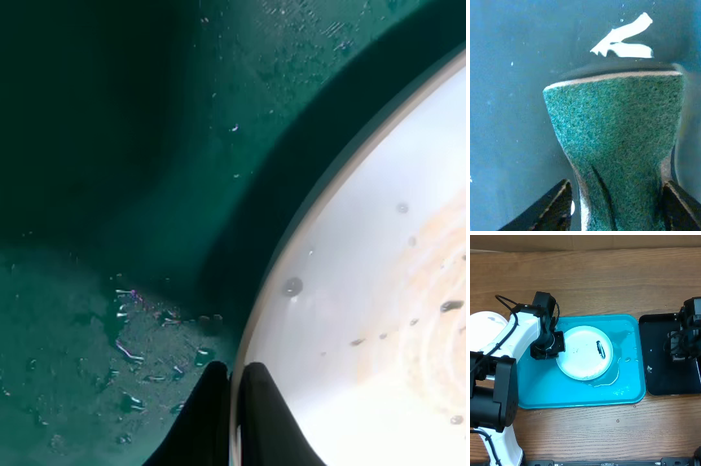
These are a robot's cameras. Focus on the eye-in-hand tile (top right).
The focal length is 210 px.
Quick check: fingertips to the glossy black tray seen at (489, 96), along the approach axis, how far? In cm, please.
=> About 2.7 centimetres.
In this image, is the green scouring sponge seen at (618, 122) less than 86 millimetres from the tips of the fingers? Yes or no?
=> yes
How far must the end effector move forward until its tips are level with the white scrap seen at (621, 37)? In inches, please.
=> About 1.3 inches along the axis.
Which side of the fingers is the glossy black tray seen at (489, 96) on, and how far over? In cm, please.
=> That's 6.5 centimetres to the left.
